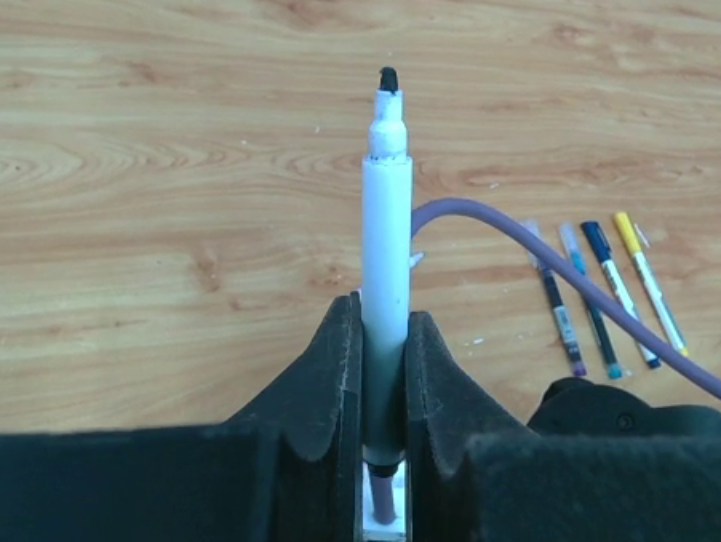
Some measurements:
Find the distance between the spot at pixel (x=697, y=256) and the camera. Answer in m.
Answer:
0.592 m
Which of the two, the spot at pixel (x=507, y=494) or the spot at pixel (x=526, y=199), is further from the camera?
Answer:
the spot at pixel (x=526, y=199)
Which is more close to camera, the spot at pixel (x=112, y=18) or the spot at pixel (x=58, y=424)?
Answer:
the spot at pixel (x=58, y=424)
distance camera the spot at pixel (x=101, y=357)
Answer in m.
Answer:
0.404 m
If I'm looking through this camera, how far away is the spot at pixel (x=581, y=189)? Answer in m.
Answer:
0.585 m
